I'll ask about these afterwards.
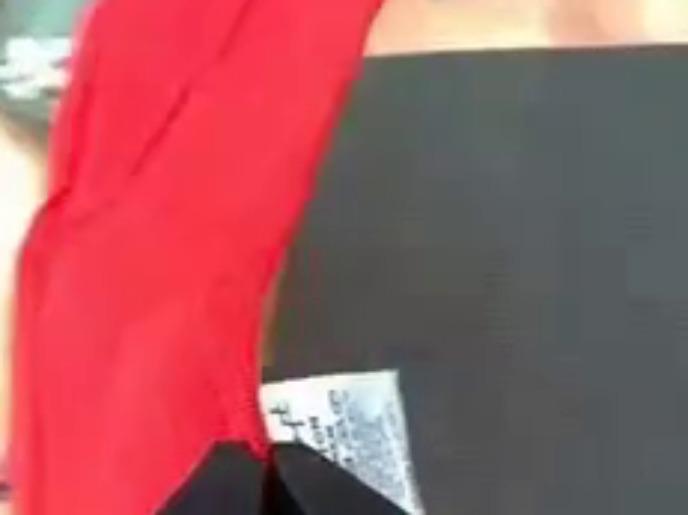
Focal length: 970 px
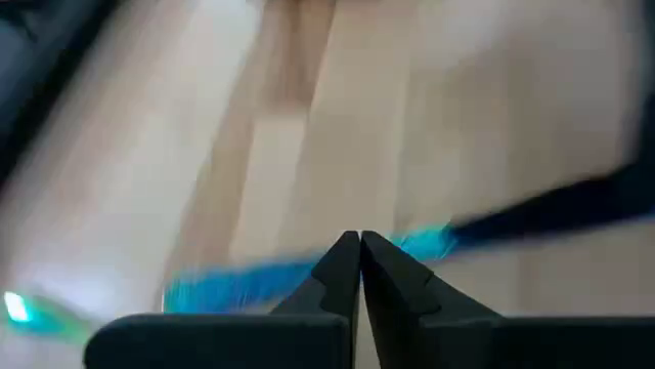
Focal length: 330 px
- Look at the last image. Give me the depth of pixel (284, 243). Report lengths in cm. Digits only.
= 13.2
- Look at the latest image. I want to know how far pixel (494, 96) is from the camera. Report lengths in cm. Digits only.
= 15.2
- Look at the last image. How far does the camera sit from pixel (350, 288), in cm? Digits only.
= 6.7
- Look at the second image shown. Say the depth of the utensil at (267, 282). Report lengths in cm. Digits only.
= 12.6
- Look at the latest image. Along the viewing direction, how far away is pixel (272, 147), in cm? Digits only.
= 15.5
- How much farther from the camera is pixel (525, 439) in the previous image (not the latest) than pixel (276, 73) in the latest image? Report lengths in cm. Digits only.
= 32.1
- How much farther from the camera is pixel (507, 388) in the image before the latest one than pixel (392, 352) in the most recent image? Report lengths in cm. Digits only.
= 43.8
